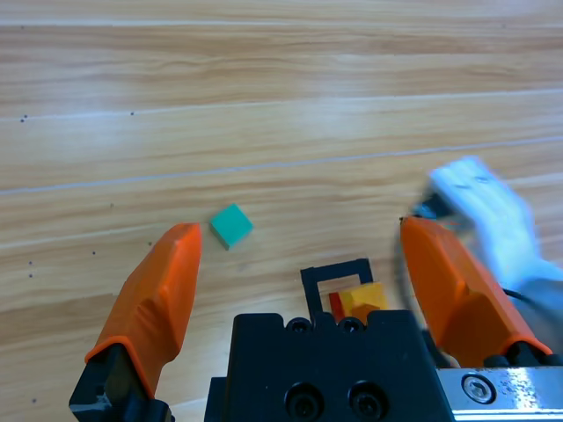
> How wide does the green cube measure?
44 mm
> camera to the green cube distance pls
430 mm
